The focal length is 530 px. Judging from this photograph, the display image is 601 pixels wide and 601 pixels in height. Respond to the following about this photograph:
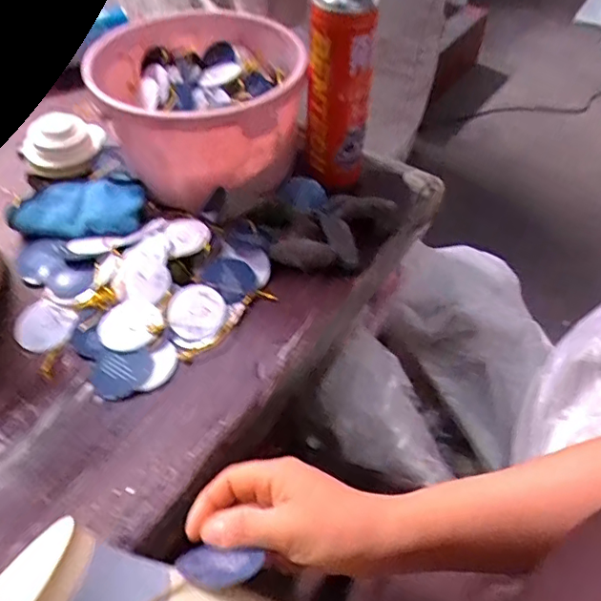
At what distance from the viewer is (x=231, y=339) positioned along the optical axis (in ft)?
1.60

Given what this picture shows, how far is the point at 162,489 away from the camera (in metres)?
0.41

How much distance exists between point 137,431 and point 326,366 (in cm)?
22.1

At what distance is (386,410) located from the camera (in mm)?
531

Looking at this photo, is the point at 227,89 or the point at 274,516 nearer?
the point at 274,516

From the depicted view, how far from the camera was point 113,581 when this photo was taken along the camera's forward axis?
301mm

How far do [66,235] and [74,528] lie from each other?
339 millimetres

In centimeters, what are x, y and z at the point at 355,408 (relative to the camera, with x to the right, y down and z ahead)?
(5.6, 11.1, 55.0)

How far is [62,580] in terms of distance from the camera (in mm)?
268

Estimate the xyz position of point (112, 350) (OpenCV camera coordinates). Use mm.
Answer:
(-165, 43, 476)

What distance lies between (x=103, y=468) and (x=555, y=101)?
1.72m

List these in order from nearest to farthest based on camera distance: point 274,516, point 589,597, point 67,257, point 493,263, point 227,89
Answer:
point 589,597
point 274,516
point 67,257
point 227,89
point 493,263

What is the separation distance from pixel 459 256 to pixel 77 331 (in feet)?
1.80

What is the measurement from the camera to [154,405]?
17.73 inches

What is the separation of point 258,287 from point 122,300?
0.411 ft

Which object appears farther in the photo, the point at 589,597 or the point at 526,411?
the point at 526,411

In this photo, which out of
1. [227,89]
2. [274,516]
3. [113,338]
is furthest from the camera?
[227,89]

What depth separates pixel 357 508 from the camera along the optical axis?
33.7 cm

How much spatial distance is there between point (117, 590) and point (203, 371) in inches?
7.72

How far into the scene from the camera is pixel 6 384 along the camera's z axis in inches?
18.22

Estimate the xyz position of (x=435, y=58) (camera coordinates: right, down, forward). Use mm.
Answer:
(363, -650, 1395)

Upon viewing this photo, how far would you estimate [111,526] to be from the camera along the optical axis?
390 mm
